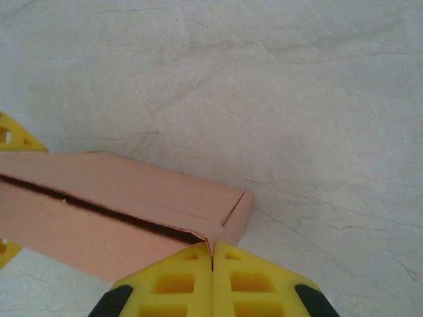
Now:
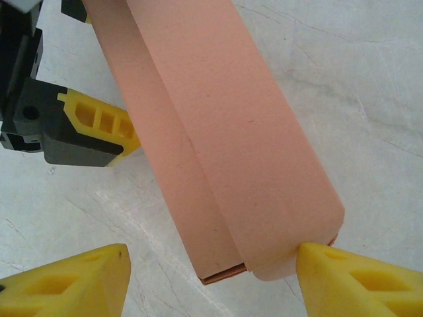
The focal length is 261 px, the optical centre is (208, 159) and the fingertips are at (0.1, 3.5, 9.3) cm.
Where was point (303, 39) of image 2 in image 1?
[191, 12]
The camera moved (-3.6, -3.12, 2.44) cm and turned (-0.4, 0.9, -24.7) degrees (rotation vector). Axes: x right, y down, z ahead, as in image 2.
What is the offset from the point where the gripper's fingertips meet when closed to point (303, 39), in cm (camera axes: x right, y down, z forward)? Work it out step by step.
In image 1: (191, 12)
Lens distortion: small
Without the rotation = (191, 12) rotated by (0.4, -0.9, 24.7) degrees = (251, 15)
Parallax in x = 251 - 303 = -52 px
Pixels from centre = 251 - 208 = 43 px
Depth = (focal length · move right - pixels from centre · move ahead) / parallax = (261 · (-3.6) - 43 · 2.44) / (-52) = (-939.6 - 104.92) / (-52) = -1044.52 / (-52) = 20.1 cm
Right of the camera ≈ 7.4 cm
Down from the camera ≈ -9.3 cm
From the fingertips = (right, down, depth) - fingertips = (7.4, -9.3, 20.1) - (0.1, 3.5, 9.3) = (7.3, -12.8, 10.8) cm
Between the fingers? no
